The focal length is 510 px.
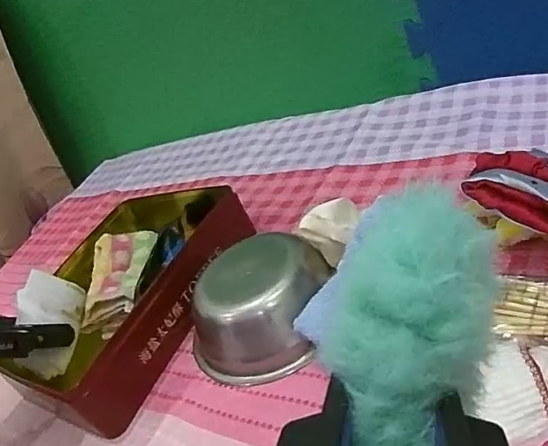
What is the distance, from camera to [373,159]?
0.482 meters

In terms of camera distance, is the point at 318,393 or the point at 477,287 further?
the point at 318,393

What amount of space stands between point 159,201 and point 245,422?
28.5 cm

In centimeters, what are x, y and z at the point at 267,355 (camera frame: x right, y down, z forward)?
(-0.6, 8.3, 31.3)

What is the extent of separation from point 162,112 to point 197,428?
59.9cm

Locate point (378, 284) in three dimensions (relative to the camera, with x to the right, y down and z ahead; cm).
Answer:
(2.1, 1.3, 10.1)

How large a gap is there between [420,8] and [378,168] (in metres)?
0.201

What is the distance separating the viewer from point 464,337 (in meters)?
0.096

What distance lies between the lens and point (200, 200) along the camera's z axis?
0.483 meters

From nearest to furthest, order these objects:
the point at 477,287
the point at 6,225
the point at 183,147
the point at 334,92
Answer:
the point at 477,287 → the point at 334,92 → the point at 183,147 → the point at 6,225

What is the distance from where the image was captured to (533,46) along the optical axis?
461mm

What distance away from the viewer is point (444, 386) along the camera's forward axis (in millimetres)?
96

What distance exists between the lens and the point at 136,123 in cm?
85.0

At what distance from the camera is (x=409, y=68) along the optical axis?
1.843ft

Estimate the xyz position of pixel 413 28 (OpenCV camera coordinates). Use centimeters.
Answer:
(14.9, -22.2, 52.8)

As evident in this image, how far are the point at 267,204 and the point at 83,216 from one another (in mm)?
370

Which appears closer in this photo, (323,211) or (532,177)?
(532,177)

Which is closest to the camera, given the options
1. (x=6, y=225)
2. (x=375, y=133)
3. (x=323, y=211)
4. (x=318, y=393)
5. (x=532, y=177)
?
(x=532, y=177)

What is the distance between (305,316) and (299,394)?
4.7cm

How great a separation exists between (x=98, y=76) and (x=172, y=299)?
596 mm

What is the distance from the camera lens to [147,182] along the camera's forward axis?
28.31 inches

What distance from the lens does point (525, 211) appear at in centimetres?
24.5

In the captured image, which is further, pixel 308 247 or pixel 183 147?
pixel 183 147
